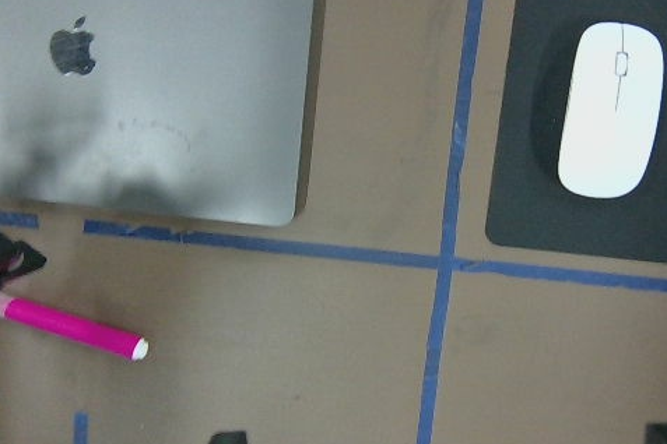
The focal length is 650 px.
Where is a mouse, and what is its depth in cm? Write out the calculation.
Pixel: (613, 106)
Edges: (598, 197), (627, 22)
Apparent size = √((627 − 598)² + (197 − 22)²) = 177 px
True size ≈ 11.2 cm
Distance from the camera = focal length × true size ÷ apparent size = 650 × 11.2 ÷ 177 = 41.1 cm
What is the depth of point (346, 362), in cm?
46.1
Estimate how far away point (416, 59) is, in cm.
43.0
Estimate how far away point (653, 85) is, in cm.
41.0
